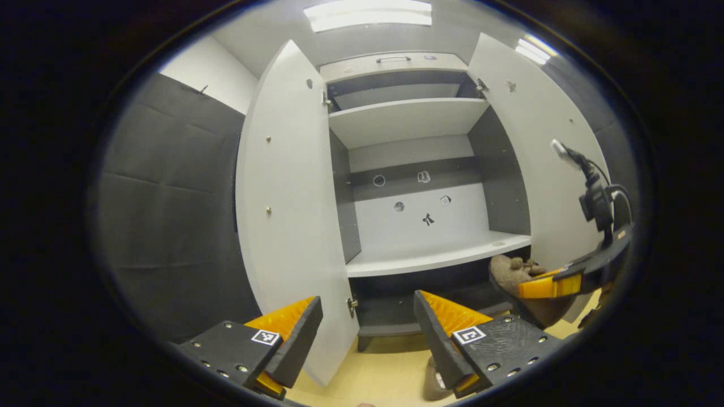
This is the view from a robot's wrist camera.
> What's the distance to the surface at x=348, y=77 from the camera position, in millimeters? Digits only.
495
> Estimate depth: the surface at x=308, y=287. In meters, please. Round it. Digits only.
0.24
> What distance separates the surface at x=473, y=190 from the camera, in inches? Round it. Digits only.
22
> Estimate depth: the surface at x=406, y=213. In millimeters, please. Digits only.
609
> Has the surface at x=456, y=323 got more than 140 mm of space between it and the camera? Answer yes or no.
no
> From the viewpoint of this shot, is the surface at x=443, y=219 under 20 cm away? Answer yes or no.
no
